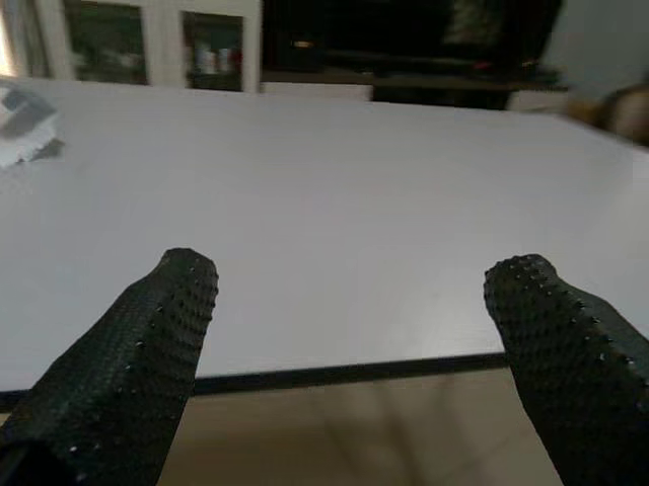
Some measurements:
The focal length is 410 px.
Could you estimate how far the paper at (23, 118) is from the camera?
17 in.
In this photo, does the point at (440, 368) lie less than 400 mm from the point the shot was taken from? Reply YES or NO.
YES.
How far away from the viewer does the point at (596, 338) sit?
I'd estimate 3 in.
